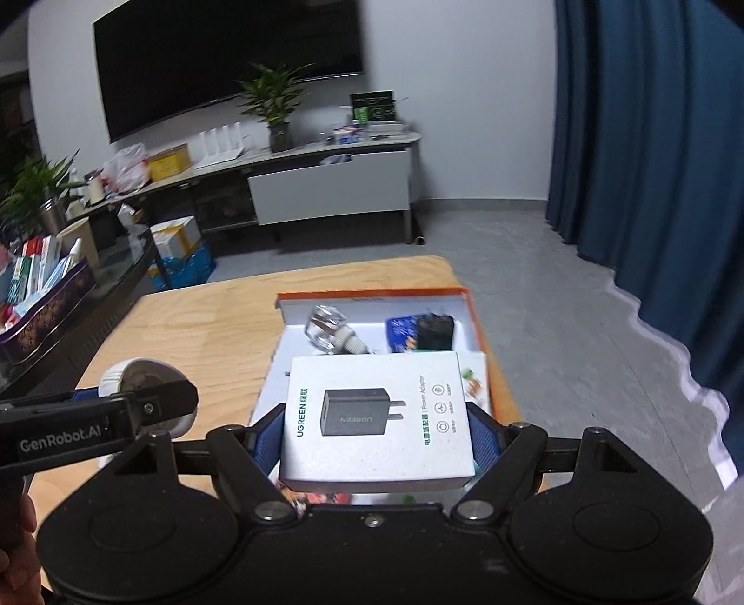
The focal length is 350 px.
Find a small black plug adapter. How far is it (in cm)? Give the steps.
Position in the image: (435, 333)
Edge pixels: (416, 331), (453, 333)
Apparent span = sqrt((453 - 416)^2 + (333 - 331)^2) = 37 px
Real span ≈ 3.3 cm
Distance = focal length * real span / apparent span = 350 * 3.3 / 37 = 31.2 cm
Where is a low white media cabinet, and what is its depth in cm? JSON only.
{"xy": [330, 186], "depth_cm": 122.4}
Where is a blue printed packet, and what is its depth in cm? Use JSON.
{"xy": [400, 333], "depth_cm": 36.0}
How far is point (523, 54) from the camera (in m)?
1.127
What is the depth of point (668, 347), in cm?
83.4
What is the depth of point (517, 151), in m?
1.481
